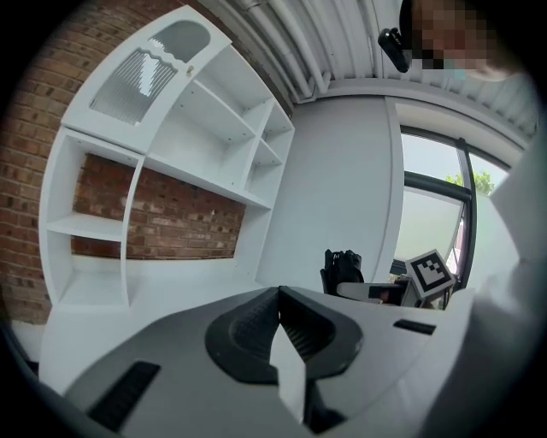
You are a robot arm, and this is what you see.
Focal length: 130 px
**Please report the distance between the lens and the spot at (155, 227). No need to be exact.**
approx. 52 centimeters

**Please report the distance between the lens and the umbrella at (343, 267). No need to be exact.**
approx. 21 centimeters

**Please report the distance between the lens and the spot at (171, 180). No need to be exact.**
approx. 55 centimeters

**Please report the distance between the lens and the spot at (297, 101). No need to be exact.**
approx. 107 centimeters

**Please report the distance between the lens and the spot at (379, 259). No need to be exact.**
approx. 70 centimeters

